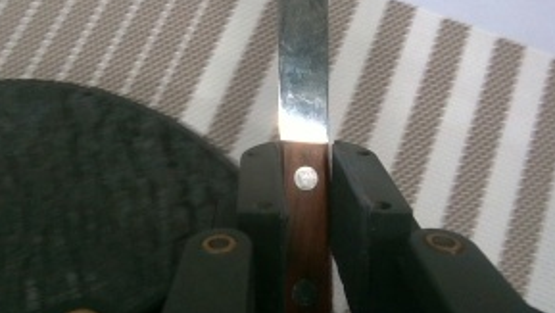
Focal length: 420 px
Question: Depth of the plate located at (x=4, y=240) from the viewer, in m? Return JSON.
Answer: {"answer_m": 0.132}

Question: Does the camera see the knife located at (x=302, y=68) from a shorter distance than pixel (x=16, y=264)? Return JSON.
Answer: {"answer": true}

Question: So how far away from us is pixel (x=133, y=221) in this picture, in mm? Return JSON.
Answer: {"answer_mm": 132}

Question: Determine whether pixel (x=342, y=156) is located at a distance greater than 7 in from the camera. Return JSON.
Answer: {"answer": false}

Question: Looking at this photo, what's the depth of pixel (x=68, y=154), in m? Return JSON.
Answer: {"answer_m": 0.134}

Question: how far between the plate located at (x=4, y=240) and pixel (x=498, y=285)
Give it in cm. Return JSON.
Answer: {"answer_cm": 14.0}

